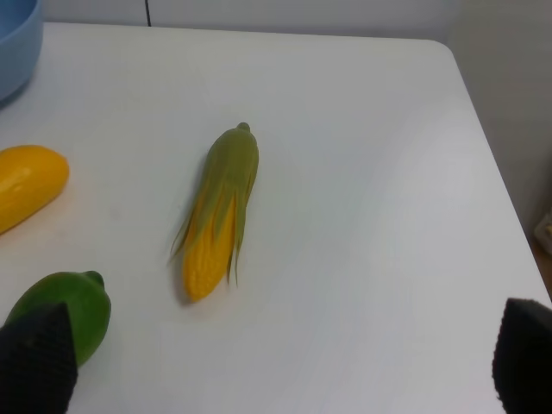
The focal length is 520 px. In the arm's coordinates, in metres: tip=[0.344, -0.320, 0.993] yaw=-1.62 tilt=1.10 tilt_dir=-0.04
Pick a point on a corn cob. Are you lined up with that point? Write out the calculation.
Corn cob: pixel (217, 211)
Going straight down, the gripper lands: below the image
Error right in the image ≈ -0.053 m
Error up in the image ≈ 0.219 m
Image right, in the arm's axes = (cos(yaw), sin(yaw)) = (cos(-1.62), sin(-1.62)) = (-0.049, -0.999)
Image up, in the arm's axes = (-sin(yaw), cos(yaw)) = (0.999, -0.049)
Move = error right × image right + error up × image up = -0.053 × (-0.049, -0.999) + 0.219 × (0.999, -0.049) = (0.221, 0.042) m
Target = tip + move = (0.344, -0.320) + (0.221, 0.042) = (0.565, -0.278) m
Length of the move = √(0.221² + 0.042²) = 0.225 m
Lined up (within 0.02 m)? 0.225 ≥ 0.02, so no
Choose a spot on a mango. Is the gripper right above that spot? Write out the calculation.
Mango: pixel (26, 185)
Going straight down, the gripper lands: below the image
Error right in the image ≈ -0.212 m
Error up in the image ≈ 0.245 m
Image right, in the arm's axes = (cos(yaw), sin(yaw)) = (cos(-1.62), sin(-1.62)) = (-0.049, -0.999)
Image up, in the arm's axes = (-sin(yaw), cos(yaw)) = (0.999, -0.049)
Move = error right × image right + error up × image up = -0.212 × (-0.049, -0.999) + 0.245 × (0.999, -0.049) = (0.255, 0.200) m
Target = tip + move = (0.344, -0.320) + (0.255, 0.200) = (0.599, -0.120) m
Length of the move = √(0.255² + 0.200²) = 0.324 m
Lined up (within 0.02 m)? 0.324 ≥ 0.02, so no
